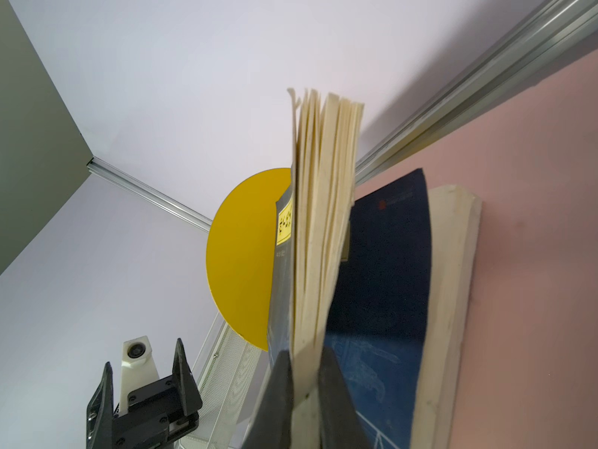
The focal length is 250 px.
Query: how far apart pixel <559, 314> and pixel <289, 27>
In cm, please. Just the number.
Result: 30.1
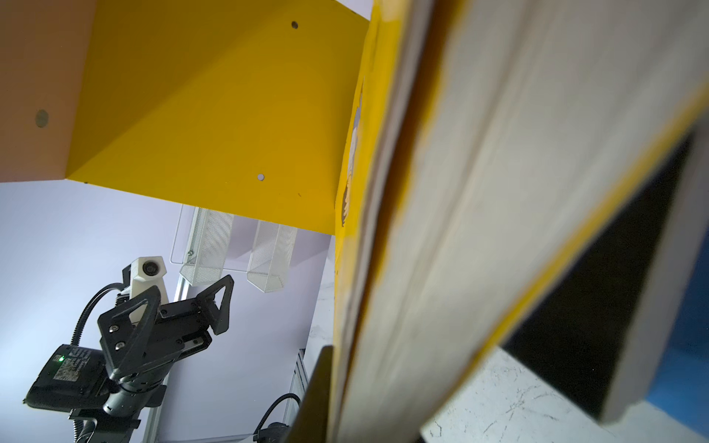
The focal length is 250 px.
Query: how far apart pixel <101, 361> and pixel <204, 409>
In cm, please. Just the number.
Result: 64.7
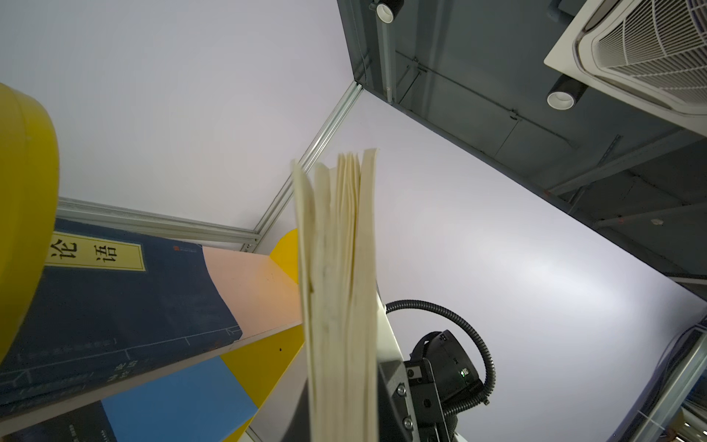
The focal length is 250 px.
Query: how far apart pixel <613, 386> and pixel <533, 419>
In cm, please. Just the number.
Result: 19.2
